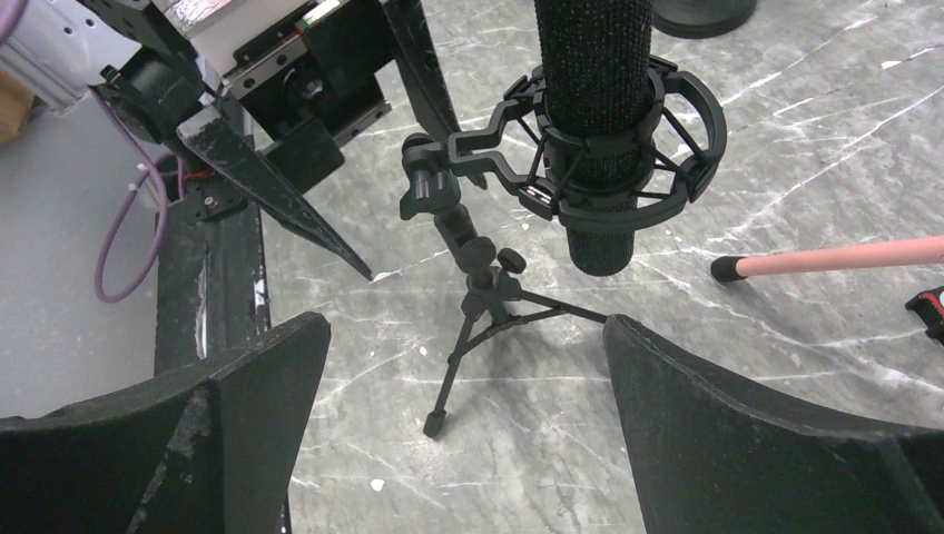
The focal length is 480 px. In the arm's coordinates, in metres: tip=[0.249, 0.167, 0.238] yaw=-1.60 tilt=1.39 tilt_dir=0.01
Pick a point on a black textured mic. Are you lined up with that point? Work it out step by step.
Black textured mic: pixel (595, 32)
Spot straight below the gripper: (546, 447)
Error right in the image: about 0.051 m
Error up in the image: about 0.089 m
Image right, in the arm's axes = (cos(yaw), sin(yaw)) = (cos(-1.60), sin(-1.60)) = (-0.029, -1.000)
Image up, in the arm's axes = (-sin(yaw), cos(yaw)) = (1.000, -0.029)
Move = error right * image right + error up * image up = 0.051 * (-0.029, -1.000) + 0.089 * (1.000, -0.029) = (0.088, -0.054) m
New position = tip + move = (0.249, 0.167) + (0.088, -0.054) = (0.337, 0.113) m
Distance to move = sqrt(0.088^2 + (-0.054)^2) = 0.103 m
Lined up (within 0.02 m)? 0.103 >= 0.02, so no
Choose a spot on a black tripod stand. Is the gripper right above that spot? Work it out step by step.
Black tripod stand: pixel (434, 194)
Spot straight below the gripper: (546, 447)
Error right in the image: about -0.020 m
Error up in the image: about 0.072 m
Image right, in the arm's axes = (cos(yaw), sin(yaw)) = (cos(-1.60), sin(-1.60)) = (-0.029, -1.000)
Image up, in the arm's axes = (-sin(yaw), cos(yaw)) = (1.000, -0.029)
Move = error right * image right + error up * image up = -0.020 * (-0.029, -1.000) + 0.072 * (1.000, -0.029) = (0.073, 0.018) m
New position = tip + move = (0.249, 0.167) + (0.073, 0.018) = (0.322, 0.185) m
Distance to move = sqrt(0.073^2 + 0.018^2) = 0.075 m
Lined up (within 0.02 m)? 0.075 >= 0.02, so no
